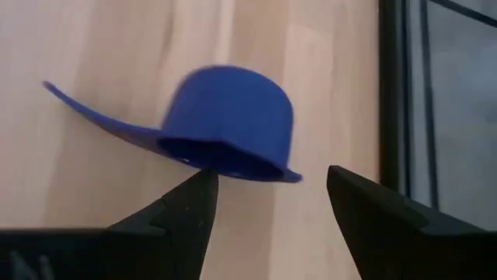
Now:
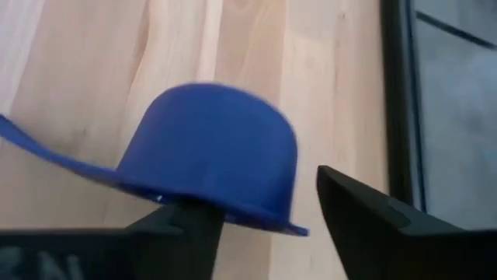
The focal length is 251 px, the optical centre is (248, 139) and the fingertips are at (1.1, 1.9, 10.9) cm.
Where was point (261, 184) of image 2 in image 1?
[265, 138]
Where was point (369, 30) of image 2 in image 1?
[366, 19]
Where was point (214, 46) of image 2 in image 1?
[228, 39]
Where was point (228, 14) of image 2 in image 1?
[240, 12]
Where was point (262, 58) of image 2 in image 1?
[268, 49]
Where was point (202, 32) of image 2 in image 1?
[217, 27]
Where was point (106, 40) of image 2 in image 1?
[140, 34]
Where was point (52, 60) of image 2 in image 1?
[100, 50]
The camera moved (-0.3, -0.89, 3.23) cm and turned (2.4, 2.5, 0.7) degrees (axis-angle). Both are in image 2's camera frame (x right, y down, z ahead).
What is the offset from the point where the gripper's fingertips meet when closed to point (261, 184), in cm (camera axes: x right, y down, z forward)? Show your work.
Same point in image 1: (265, 138)
Lens distortion: small
Without the rotation = (265, 138) rotated by (-2.4, -2.5, -0.7) degrees = (254, 148)
Shift in y = 148 − 184 = -36 px
Pixels from centre = 148 − 139 = 9 px
Depth = (focal length × move down − pixels from centre × move ahead) ÷ shift = (251 × (-0.89) − 9 × 3.23) ÷ (-36) = (-223.39 − 29.07) ÷ (-36) = -252.46 ÷ (-36) = 7.0 cm
Right of the camera = (x − centre x) × depth ÷ focal length = (261 − 248) × 7.0 ÷ 251 = 0.4 cm
Down from the camera = (y − centre y) × depth ÷ focal length = (184 − 139) × 7.0 ÷ 251 = 1.3 cm
Offset = (right, down, depth) − fingertips = (0.4, 1.3, 7.0) − (1.1, 1.9, 10.9) = (-0.7, -0.6, -3.9) cm
Between the fingers? no
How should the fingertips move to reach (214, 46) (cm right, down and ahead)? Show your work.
Same point in image 1: (228, 39)
Lens distortion: small
Without the rotation = (228, 39) rotated by (-2.4, -2.5, -0.7) degrees = (216, 51)
Shift in y = 51 − 46 = 5 px, too small to triangulate
Depth ≈ 16.4 cm
Right of the camera = (x − centre x) × depth ÷ focal length = (214 − 248) × 16.4 ÷ 251 = -2.2 cm
Down from the camera = (y − centre y) × depth ÷ focal length = (46 − 139) × 16.4 ÷ 251 = -6.1 cm
Offset = (right, down, depth) − fingertips = (-2.2, -6.1, 16.4) − (1.1, 1.9, 10.9) = (-3.3, -8.0, 5.5) cm
Between the fingers? no
